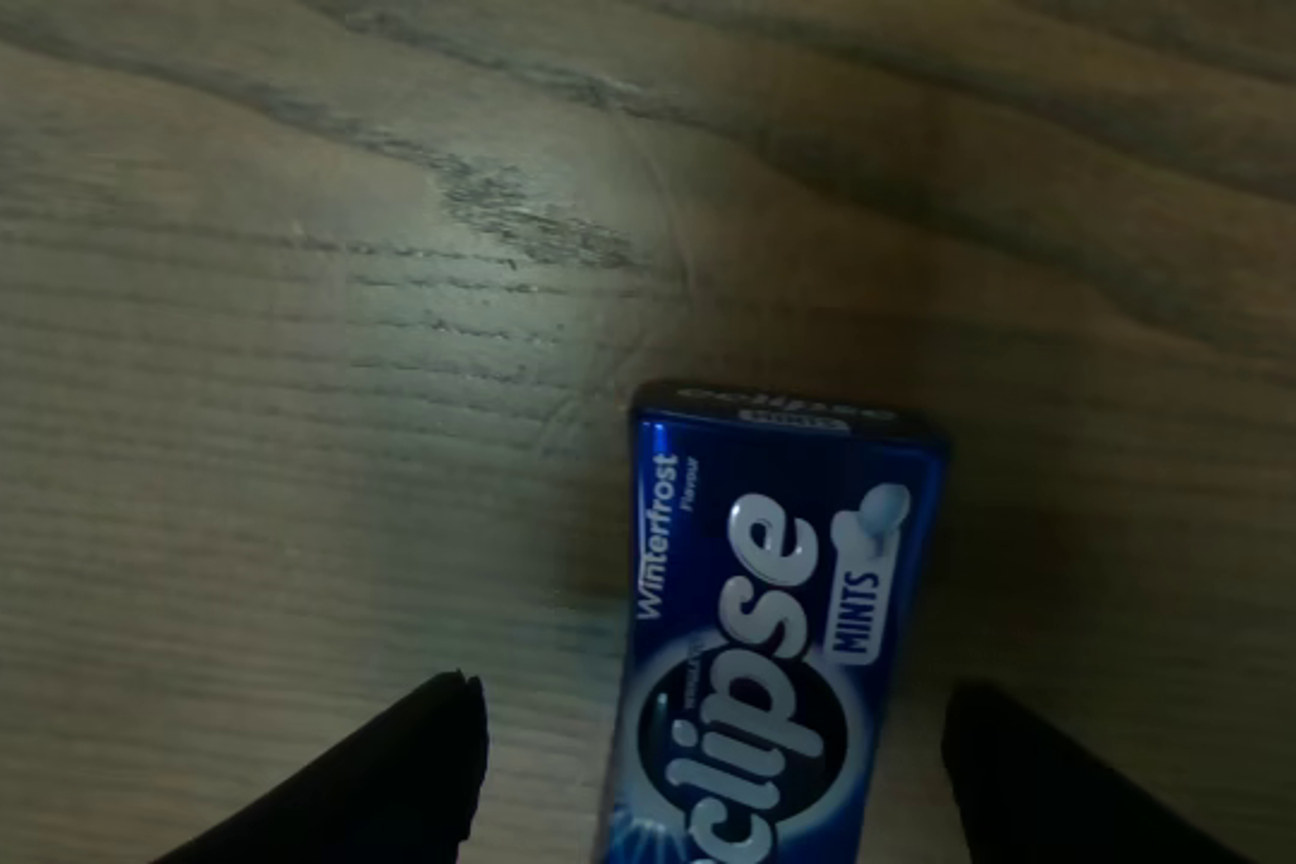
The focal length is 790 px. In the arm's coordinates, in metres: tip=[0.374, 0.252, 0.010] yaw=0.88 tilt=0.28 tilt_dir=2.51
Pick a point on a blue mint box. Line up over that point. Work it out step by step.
Blue mint box: pixel (766, 649)
Spot straight below the gripper: (727, 680)
Error right in the picture ≈ 0.005 m
Error up in the picture ≈ 0.005 m
Picture right, in the arm's axes = (cos(yaw), sin(yaw)) = (cos(0.88), sin(0.88)) = (0.637, 0.771)
Picture up, in the arm's axes = (-sin(yaw), cos(yaw)) = (-0.771, 0.637)
Move = error right × picture right + error up × picture up = 0.005 × (0.637, 0.771) + 0.005 × (-0.771, 0.637) = (-0.001, 0.007) m
New position = tip + move = (0.374, 0.252) + (-0.001, 0.007) = (0.373, 0.259) m
Distance to move = √((-0.001)² + 0.007²) = 0.007 m
Already lined up (within 0.02 m)? 0.007 < 0.02, so yes
